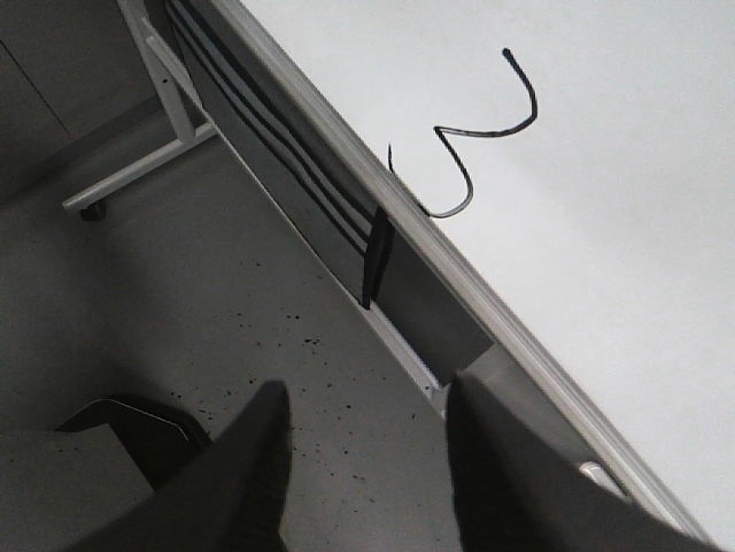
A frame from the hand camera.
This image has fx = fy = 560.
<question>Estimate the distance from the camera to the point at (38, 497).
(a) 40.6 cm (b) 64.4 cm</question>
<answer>(b) 64.4 cm</answer>
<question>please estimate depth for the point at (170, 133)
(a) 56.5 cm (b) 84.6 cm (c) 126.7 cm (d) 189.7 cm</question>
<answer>(c) 126.7 cm</answer>
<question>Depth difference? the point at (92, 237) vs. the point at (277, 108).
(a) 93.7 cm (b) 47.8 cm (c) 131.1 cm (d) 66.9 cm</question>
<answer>(d) 66.9 cm</answer>
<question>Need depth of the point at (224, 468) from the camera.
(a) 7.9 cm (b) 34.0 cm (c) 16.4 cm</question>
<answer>(a) 7.9 cm</answer>
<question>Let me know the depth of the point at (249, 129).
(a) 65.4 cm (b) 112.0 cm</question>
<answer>(a) 65.4 cm</answer>
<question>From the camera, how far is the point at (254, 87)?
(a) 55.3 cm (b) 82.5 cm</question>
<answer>(a) 55.3 cm</answer>
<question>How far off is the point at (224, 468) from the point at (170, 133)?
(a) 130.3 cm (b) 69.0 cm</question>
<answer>(a) 130.3 cm</answer>
